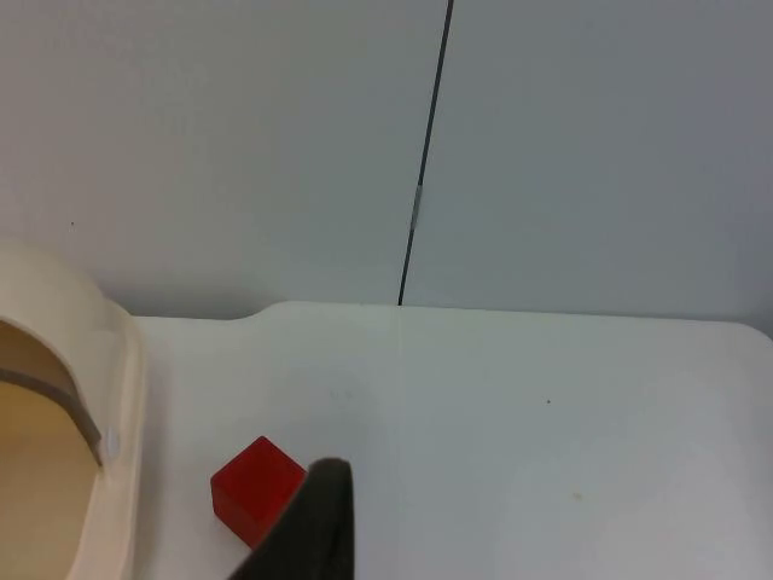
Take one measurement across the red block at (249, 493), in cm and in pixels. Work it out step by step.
Physical size: about 6.3 cm
Edges: (225, 522), (283, 453)
Size in the image = sqrt((283 - 225)^2 + (522 - 453)^2) = 90 px
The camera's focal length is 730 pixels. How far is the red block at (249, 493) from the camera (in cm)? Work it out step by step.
Distance from the camera = focal length * physical size / size in the image = 730 * 6.3 / 90 = 51.1 cm
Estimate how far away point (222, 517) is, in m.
0.527
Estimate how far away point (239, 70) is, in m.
0.521
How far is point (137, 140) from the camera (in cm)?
56.1
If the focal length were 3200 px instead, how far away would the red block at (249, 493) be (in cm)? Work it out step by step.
Distance from the camera = focal length * physical size / size in the image = 3200 * 6.3 / 90 = 224.0 cm
